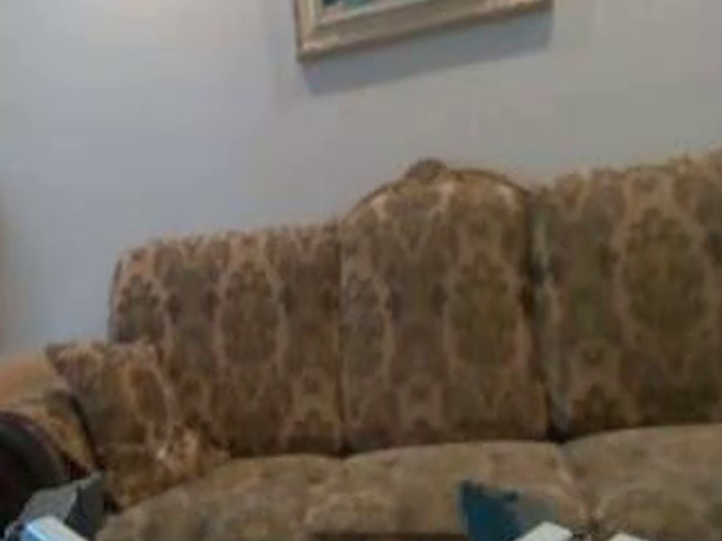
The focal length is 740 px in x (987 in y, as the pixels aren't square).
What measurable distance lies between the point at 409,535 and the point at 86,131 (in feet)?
5.769

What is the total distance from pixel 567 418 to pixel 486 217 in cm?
45.7

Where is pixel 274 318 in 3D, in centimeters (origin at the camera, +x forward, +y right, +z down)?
(218.3, -26.4, 10.7)

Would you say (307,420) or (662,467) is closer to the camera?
(662,467)

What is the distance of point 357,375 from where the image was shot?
2.127 meters

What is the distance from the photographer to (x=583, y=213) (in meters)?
2.074

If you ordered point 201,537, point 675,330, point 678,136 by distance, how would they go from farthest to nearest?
point 678,136, point 675,330, point 201,537

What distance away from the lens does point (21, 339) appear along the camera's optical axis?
8.643 ft

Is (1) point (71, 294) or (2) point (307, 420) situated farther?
(1) point (71, 294)

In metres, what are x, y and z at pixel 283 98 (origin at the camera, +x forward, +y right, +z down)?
(2.492, -0.271, -0.442)

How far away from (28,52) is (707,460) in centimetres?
238.3

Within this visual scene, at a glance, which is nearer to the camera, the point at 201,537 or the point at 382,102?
the point at 201,537

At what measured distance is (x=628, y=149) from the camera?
2342 mm

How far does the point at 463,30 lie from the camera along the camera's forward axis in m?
2.413

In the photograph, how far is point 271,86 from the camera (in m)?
2.496

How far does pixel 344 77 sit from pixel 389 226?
49.5cm

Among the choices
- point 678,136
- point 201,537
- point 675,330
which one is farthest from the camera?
point 678,136

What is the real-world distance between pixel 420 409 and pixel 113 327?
96.6 cm

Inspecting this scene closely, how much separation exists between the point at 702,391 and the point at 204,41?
1.703 metres

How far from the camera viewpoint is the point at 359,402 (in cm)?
210.9

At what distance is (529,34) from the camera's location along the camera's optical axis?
2.383m

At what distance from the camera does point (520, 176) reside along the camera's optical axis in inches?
94.00

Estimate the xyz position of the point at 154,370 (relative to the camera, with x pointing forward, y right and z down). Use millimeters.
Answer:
(2027, -587, 214)
